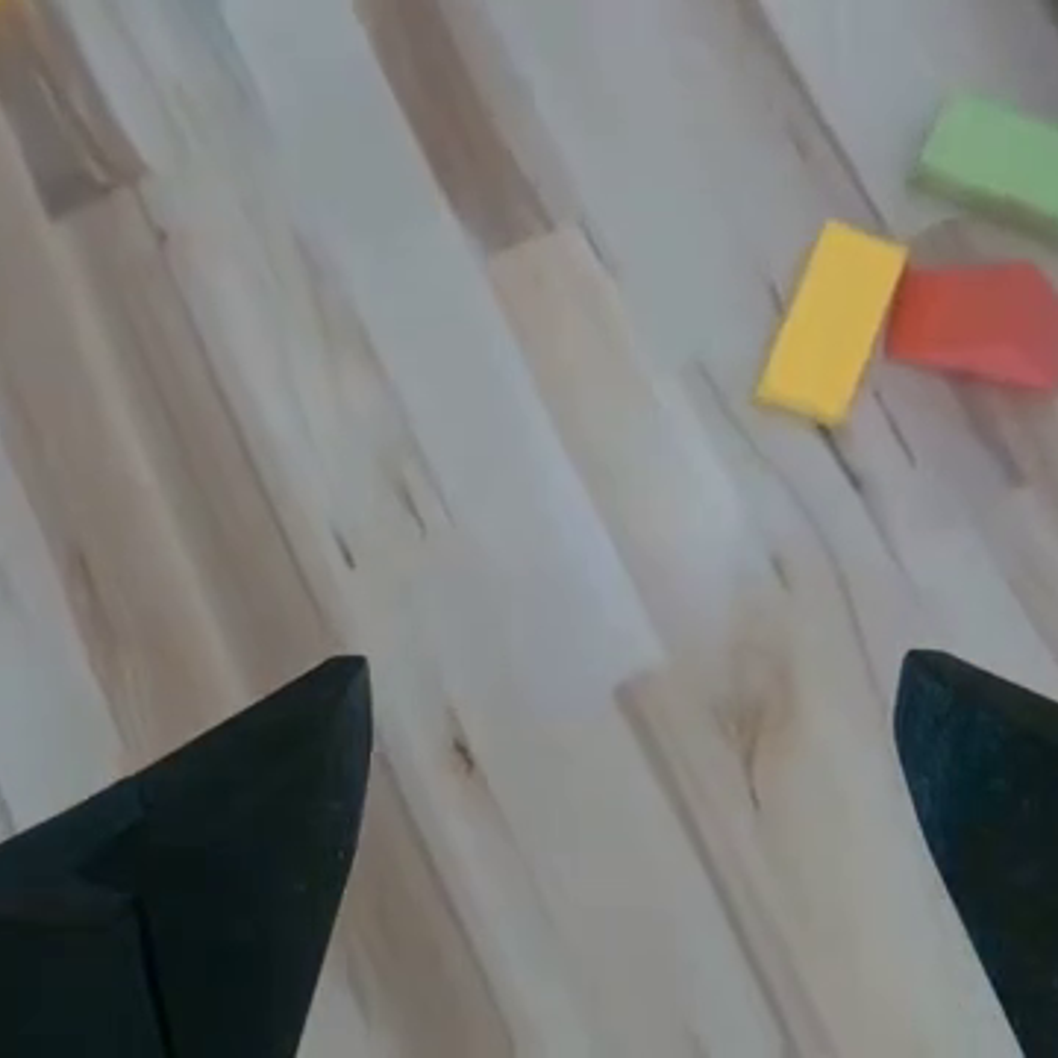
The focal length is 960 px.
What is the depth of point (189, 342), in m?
0.332
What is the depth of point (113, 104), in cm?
34.5
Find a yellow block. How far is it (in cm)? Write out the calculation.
Position in the image: (836, 318)
Edge pixels: (796, 414), (867, 233)
Span in pixels = √((867 − 796)² + (414 − 233)²) = 194 px
True span ≈ 6.5 cm
Distance = focal length × true span ÷ span in pixels = 960 × 6.5 ÷ 194 = 32.2 cm
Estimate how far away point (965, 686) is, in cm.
9.3
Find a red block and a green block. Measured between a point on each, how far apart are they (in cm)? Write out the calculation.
Red block: at (980, 324), depth ≈ 30.1 cm
Green block: at (1018, 168), depth ≈ 31.0 cm
Offset in the image plane ≈ 5.6 cm
Depth offset = 31.0 − 30.1 = 0.9 cm
Distance = √(offset in the image plane² + depth offset²) = √(5.6² + 0.9²) = 5.7 cm
